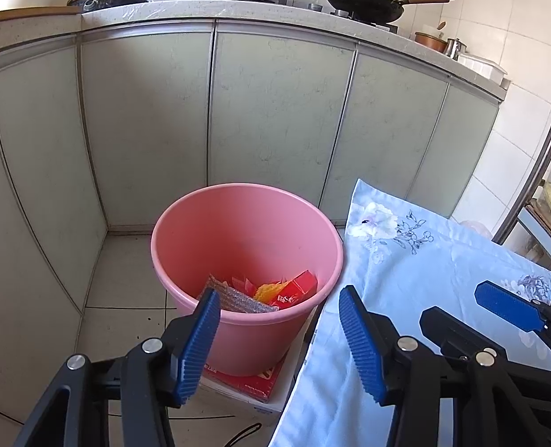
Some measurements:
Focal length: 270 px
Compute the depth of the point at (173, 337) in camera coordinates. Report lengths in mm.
~83 mm
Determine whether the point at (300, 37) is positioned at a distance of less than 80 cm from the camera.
Yes
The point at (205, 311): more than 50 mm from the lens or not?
Yes
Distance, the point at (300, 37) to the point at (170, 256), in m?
~0.637 m
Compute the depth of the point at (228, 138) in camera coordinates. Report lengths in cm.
~76.4 cm
